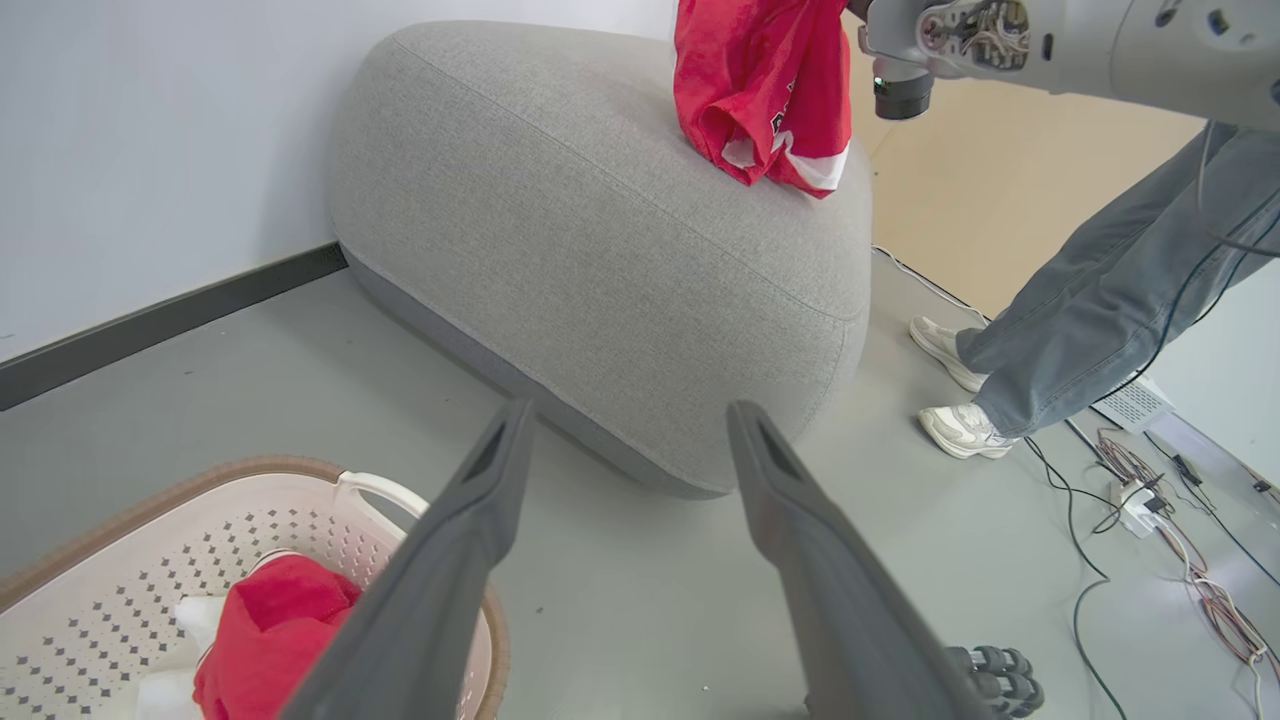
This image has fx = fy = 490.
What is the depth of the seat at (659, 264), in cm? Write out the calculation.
True size ≈ 52.5 cm
Opposite edges: (346, 91), (853, 372)
Apparent size = √((853 - 346)² + (372 - 91)²) = 580 px
Depth = focal length × true size / apparent size = 490 × 52.5 / 580 = 44.4 cm
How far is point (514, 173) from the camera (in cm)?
41.3
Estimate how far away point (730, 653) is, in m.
0.496
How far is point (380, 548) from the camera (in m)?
0.319
